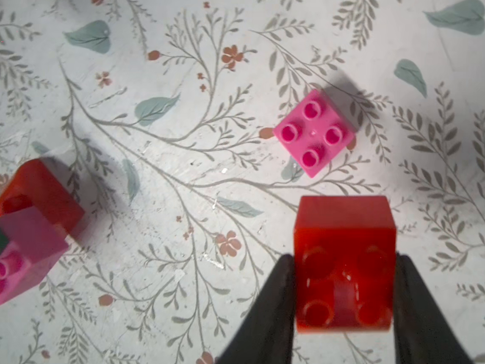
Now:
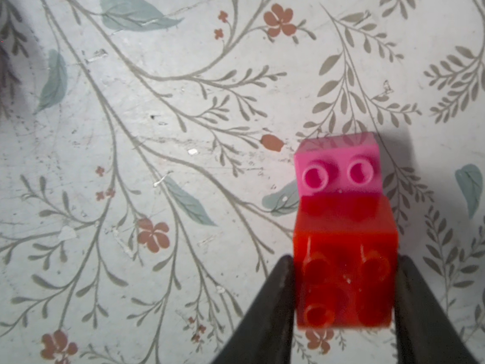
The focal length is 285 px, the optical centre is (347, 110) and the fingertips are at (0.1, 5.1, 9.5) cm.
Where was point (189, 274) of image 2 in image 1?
[263, 258]
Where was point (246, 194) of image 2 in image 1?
[269, 178]
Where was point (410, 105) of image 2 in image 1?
[336, 50]
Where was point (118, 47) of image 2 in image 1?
[155, 134]
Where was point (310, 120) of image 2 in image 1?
[281, 103]
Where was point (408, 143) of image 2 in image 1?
[350, 76]
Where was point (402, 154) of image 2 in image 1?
[351, 85]
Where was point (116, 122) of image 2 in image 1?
[174, 180]
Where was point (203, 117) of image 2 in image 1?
[219, 144]
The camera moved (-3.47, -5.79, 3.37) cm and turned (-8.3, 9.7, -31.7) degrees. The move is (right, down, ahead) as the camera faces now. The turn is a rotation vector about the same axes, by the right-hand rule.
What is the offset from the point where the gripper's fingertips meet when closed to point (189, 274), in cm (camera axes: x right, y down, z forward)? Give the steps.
Match in image 1: (263, 258)
Lens distortion: small
Corrected for the turn = (263, 258) rotated by (8.3, -9.7, 31.7) degrees = (157, 141)
Disparity in y = 141 − 274 = -133 px
Pixels from centre = 141 − 110 = 31 px
Depth = (focal length × move down − pixels from centre × move ahead) ÷ disparity = (285 × (-5.79) − 31 × 3.37) ÷ (-133) = (-1650.15 − 104.47) ÷ (-133) = -1754.62 ÷ (-133) = 13.2 cm
Right of the camera ≈ -7.3 cm
Down from the camera ≈ 7.1 cm
Offset = (right, down, depth) − fingertips = (-7.3, 7.1, 13.2) − (0.1, 5.1, 9.5) = (-7.4, 2.0, 3.7) cm
Between the fingers? no
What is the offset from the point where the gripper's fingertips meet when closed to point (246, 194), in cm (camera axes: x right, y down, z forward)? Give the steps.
Match in image 1: (269, 178)
Lens distortion: small
Corrected for the turn = (269, 178) rotated by (8.3, -9.7, 31.7) degrees = (203, 74)
Disparity in y = 74 − 194 = -120 px
Pixels from centre = 74 − 110 = -36 px
Depth = (focal length × move down − pixels from centre × move ahead) ÷ disparity = (285 × (-5.79) − (-36) × 3.37) ÷ (-120) = (-1650.15 − (-121.32)) ÷ (-120) = -1528.83 ÷ (-120) = 12.7 cm
Right of the camera ≈ -4.5 cm
Down from the camera ≈ 3.5 cm
Offset = (right, down, depth) − fingertips = (-4.5, 3.5, 12.7) − (0.1, 5.1, 9.5) = (-4.6, -1.6, 3.2) cm
Between the fingers? no
